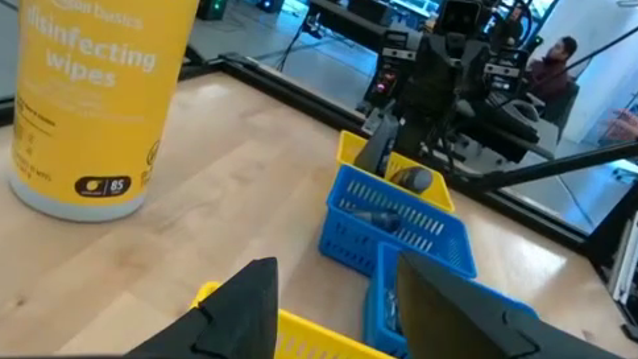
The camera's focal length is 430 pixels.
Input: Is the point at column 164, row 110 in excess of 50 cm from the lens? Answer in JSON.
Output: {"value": false}
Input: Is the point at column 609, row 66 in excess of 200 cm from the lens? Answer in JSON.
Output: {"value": true}
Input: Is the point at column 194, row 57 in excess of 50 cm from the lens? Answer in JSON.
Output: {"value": true}
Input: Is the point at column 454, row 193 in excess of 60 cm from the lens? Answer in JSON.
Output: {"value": true}
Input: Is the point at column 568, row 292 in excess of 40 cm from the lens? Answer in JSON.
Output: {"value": true}
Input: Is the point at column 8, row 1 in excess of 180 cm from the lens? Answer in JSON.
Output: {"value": true}
